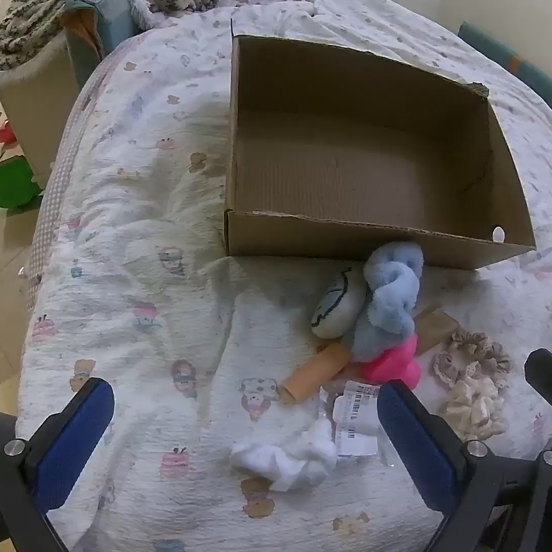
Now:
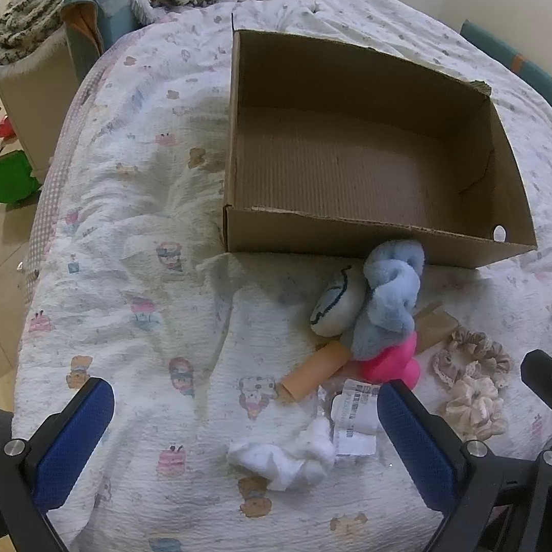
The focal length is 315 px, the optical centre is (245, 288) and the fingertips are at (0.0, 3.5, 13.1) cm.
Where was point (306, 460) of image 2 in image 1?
[308, 460]
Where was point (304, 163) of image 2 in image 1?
[304, 167]
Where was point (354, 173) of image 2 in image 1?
[353, 176]
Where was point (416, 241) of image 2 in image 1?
[415, 242]
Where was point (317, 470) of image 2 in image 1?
[319, 470]
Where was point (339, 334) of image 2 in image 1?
[339, 336]
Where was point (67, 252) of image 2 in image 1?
[70, 257]
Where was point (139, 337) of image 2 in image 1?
[141, 341]
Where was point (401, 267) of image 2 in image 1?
[400, 269]
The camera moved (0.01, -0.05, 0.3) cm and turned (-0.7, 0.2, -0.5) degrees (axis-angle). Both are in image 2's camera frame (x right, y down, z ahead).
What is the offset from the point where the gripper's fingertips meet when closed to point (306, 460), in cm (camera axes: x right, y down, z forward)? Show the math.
Same point in image 1: (308, 460)
Lens distortion: too large to triangulate
Depth by eye ~ 15.5 cm
Right of the camera ~ 3.4 cm
Down from the camera ~ 9.6 cm
From the fingertips = (right, down, depth) - fingertips = (3.4, 9.6, 15.5) - (0.0, 3.5, 13.1) = (3.4, 6.1, 2.4) cm
Between the fingers? no
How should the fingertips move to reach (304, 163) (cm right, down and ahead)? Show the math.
Same point in image 1: (304, 167)
Lens distortion: small
With the camera's turn undone = (304, 167) rotated by (0.7, -0.2, 0.5) degrees = (304, 163)
Disparity in x = 304 - 304 = 0 px, too small to triangulate
Depth by eye ~ 29.6 cm
Right of the camera ~ 6.0 cm
Down from the camera ~ -12.6 cm
From the fingertips = (right, down, depth) - fingertips = (6.0, -12.6, 29.6) - (0.0, 3.5, 13.1) = (6.0, -16.1, 16.5) cm
Between the fingers? no
